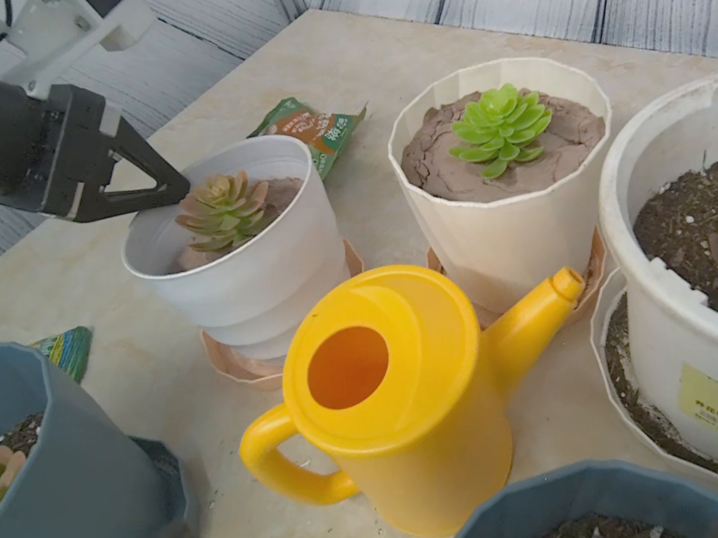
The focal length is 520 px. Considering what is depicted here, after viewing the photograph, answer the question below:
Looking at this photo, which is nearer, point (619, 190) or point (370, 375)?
point (619, 190)

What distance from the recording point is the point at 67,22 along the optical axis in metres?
0.32

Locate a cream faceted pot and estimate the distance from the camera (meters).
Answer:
(497, 236), 0.278 meters

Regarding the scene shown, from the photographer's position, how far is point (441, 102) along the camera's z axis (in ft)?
1.13

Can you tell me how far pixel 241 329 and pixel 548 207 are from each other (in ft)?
0.69

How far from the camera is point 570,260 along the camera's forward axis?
11.75 inches

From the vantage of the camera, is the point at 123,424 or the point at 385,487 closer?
the point at 385,487

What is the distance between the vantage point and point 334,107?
2.026 ft

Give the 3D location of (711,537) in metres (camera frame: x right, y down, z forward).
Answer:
(0.062, 0.044, 0.084)

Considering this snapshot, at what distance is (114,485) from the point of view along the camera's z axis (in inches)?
12.53

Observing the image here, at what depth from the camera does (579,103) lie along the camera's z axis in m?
0.29

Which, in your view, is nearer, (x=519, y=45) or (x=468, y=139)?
(x=468, y=139)

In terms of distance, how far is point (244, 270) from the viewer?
12.78 inches

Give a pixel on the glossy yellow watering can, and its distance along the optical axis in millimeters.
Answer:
(411, 414), 221 millimeters

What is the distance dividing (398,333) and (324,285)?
0.13 meters

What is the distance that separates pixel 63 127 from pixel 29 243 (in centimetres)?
39.7

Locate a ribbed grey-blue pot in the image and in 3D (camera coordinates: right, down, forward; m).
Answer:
[571,474], at (0.076, 0.068, 0.177)

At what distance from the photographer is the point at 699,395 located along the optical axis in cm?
22.0

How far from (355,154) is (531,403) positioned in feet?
1.03

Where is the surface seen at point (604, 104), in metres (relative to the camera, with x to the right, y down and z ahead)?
(0.142, -0.088, 0.274)
